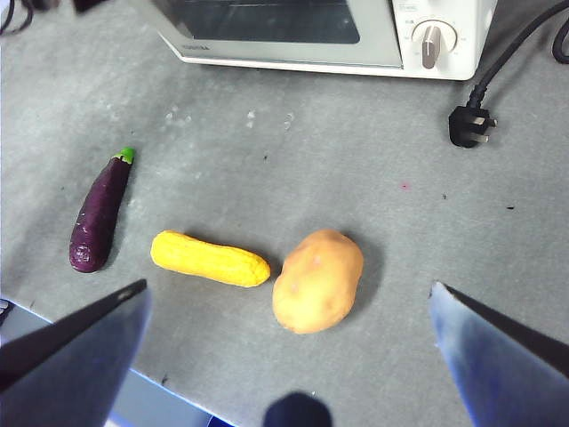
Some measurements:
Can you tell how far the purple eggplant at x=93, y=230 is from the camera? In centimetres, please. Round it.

Approx. 45 cm

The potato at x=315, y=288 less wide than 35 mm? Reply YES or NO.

NO

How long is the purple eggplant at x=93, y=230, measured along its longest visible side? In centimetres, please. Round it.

Approx. 14 cm

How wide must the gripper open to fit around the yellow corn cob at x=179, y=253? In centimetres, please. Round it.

Approx. 3 cm

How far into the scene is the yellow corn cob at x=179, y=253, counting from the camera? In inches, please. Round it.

Approx. 15 in

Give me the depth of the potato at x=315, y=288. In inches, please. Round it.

Approx. 12 in

